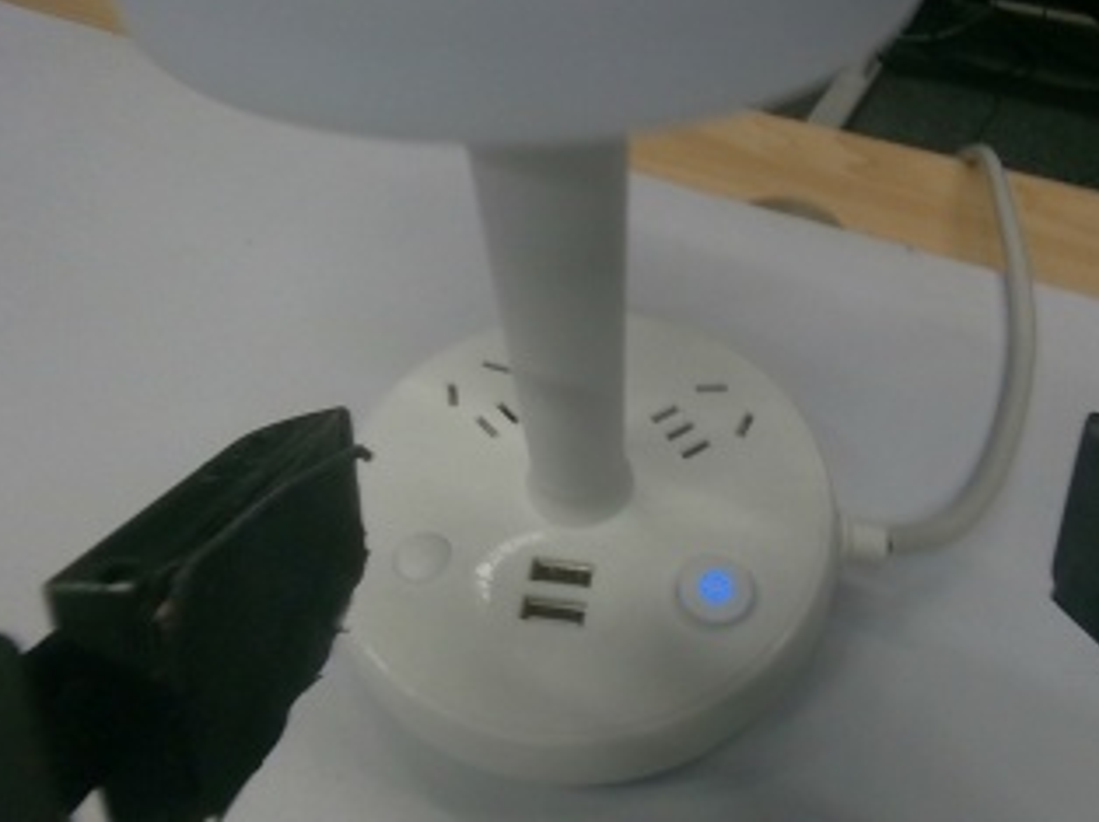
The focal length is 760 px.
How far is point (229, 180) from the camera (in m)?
0.302
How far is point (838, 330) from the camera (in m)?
0.250
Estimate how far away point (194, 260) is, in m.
0.271
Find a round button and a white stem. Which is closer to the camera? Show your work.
Round button: pixel (715, 582), depth ~ 15.9 cm
White stem: pixel (551, 187), depth ~ 10.5 cm
Comparison: 10.5 < 15.9
Answer: white stem
